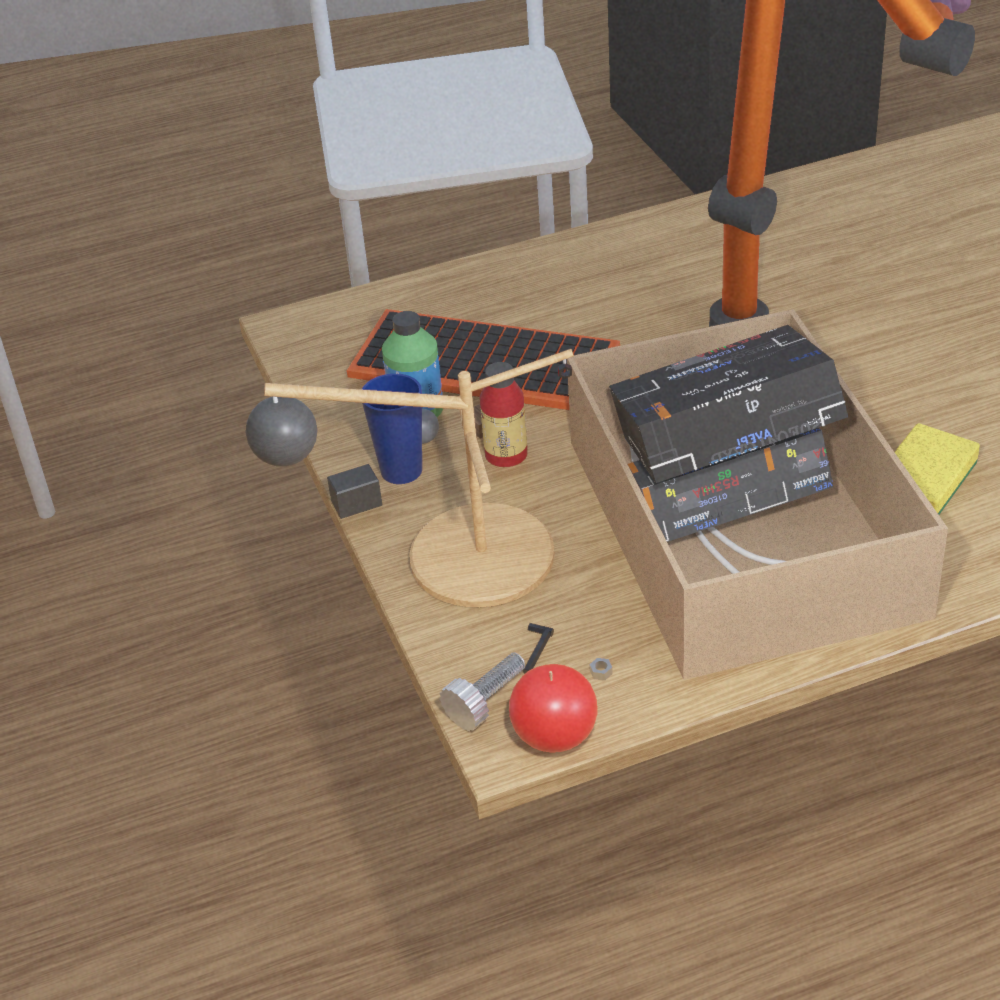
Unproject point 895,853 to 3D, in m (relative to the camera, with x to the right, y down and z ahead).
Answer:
(0.525, 0.469, 2.273)

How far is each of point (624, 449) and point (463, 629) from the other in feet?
1.047

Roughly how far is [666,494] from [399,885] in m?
0.824

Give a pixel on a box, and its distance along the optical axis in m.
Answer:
(728, 402), 1.635 m

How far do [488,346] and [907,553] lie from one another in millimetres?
633

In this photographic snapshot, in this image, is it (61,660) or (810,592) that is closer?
(810,592)

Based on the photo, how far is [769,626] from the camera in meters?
1.626

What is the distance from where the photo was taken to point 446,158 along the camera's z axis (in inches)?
110.95

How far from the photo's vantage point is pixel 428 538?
5.901ft

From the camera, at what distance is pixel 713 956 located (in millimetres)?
2172

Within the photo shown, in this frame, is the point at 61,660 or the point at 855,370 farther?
the point at 61,660

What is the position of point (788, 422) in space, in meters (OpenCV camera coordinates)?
(0.278, -0.075, 1.648)

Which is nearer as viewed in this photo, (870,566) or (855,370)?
(870,566)

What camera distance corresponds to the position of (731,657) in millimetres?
1640

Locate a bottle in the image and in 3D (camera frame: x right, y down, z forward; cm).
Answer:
(503, 419), at (0.4, -8.7, 185.6)

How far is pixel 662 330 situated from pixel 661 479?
46.5cm

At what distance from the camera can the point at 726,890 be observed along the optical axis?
2.246 meters

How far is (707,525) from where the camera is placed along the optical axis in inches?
68.74

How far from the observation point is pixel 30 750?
8.242 feet
